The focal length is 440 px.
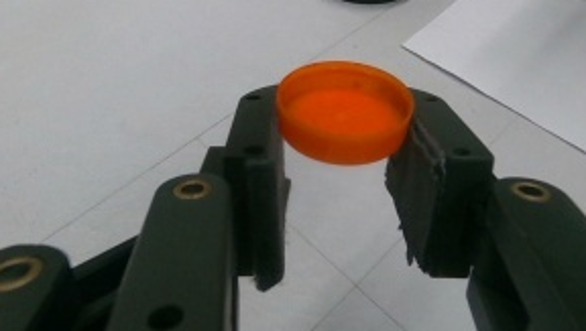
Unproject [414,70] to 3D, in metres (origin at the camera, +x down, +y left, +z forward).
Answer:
(-0.047, -0.060, 0.216)

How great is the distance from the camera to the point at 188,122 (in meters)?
0.199

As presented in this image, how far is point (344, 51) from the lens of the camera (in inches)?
8.82

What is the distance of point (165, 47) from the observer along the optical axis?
0.228m

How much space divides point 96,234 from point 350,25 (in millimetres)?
161

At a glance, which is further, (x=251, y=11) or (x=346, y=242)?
(x=251, y=11)

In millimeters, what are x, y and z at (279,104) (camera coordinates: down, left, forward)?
(-14, 3, 100)

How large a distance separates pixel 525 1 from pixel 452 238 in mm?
220

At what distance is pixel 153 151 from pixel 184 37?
74mm

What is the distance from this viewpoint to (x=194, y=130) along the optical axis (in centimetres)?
19.6

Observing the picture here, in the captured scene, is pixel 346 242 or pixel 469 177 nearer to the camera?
pixel 469 177

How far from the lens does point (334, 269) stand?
15.7cm

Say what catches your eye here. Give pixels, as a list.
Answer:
- shallow round orange plastic cap (346, 112)

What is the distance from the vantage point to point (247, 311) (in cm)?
14.9

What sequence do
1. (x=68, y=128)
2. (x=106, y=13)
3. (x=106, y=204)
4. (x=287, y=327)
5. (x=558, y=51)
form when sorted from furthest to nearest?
(x=106, y=13), (x=558, y=51), (x=68, y=128), (x=106, y=204), (x=287, y=327)

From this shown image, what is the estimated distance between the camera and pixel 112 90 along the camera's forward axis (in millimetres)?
211

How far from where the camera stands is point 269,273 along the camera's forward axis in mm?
87
